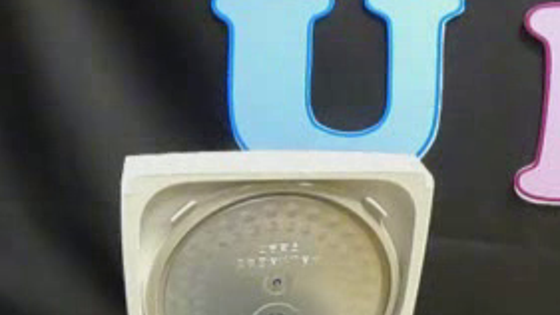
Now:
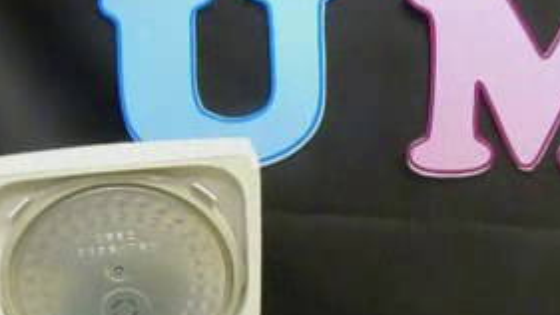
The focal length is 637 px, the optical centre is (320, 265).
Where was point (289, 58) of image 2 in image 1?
[407, 76]
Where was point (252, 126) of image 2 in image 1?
[366, 141]
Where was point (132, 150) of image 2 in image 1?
[300, 159]
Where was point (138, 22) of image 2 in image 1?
[253, 27]
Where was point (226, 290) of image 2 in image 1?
[379, 308]
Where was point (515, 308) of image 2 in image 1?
out of view
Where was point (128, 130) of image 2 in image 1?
[236, 137]
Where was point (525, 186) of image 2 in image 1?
out of view
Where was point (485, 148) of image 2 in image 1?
out of view
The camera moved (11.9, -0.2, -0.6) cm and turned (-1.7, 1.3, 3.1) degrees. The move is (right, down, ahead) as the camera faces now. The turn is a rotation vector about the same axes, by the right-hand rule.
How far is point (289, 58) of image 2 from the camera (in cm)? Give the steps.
Same point in image 1: (407, 76)
Lens distortion: too large to triangulate
Depth by eye ≈ 78.3 cm
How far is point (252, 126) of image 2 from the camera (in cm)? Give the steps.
Same point in image 1: (366, 141)
Lens distortion: too large to triangulate
Depth by eye ≈ 80.7 cm
